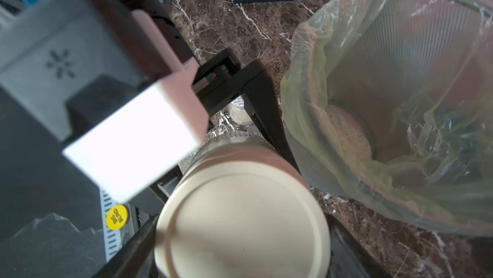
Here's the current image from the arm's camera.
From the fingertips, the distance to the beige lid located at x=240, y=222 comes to 1.5cm.
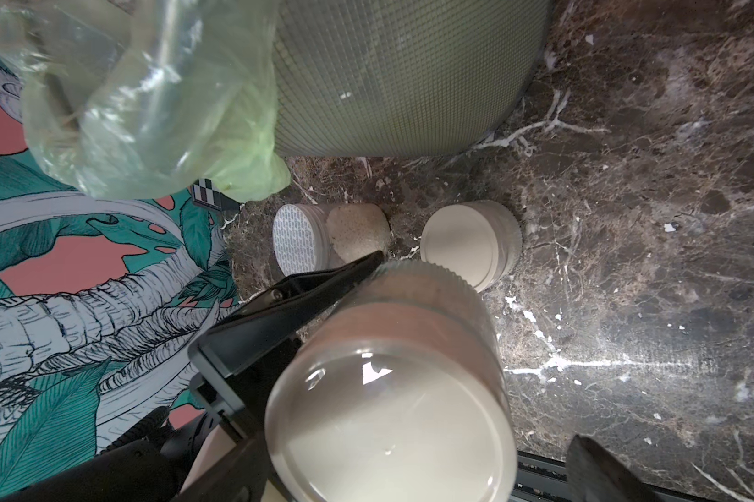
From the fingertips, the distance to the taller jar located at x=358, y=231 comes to 30.0cm.
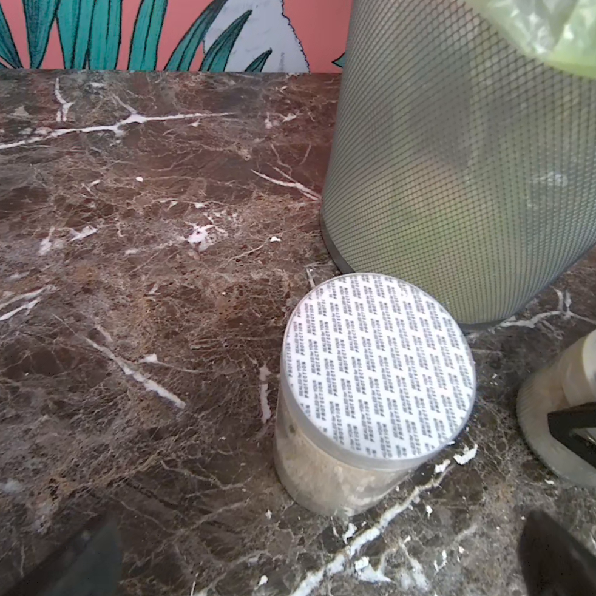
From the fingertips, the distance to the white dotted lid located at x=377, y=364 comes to 8.1cm.
